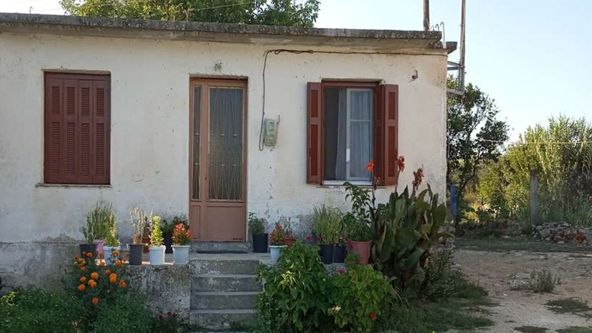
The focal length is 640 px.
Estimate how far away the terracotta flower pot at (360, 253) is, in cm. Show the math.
Edge pixels: (362, 241), (362, 264)
True size: about 27.7 cm
Apparent size = 264 - 241 = 23 px
Distance = focal length * true size / apparent size = 640 * 27.7 / 23 = 770.8 cm
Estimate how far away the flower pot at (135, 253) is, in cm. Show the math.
Edge pixels: (135, 243), (135, 265)
True size: about 25.1 cm
Apparent size = 265 - 243 = 22 px
Distance = focal length * true size / apparent size = 640 * 25.1 / 22 = 730.2 cm
